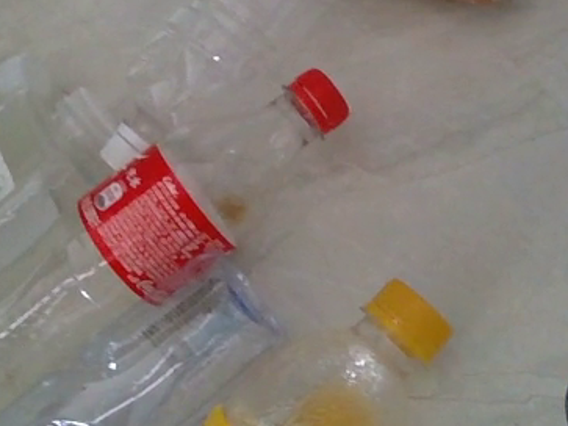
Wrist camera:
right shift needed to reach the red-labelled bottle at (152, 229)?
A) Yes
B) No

B)

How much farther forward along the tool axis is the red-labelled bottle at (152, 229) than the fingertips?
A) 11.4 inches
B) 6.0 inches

B)

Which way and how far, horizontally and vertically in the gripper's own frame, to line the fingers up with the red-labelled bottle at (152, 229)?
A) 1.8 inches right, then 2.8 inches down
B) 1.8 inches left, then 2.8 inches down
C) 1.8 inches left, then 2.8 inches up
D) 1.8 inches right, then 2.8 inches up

B)

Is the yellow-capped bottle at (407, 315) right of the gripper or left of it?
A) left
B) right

B)

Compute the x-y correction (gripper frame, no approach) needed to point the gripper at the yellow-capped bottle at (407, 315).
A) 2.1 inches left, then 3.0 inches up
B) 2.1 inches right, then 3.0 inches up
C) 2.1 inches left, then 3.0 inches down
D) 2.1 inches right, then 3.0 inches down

D)

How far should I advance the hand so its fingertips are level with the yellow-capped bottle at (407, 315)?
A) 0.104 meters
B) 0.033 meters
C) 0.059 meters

A)

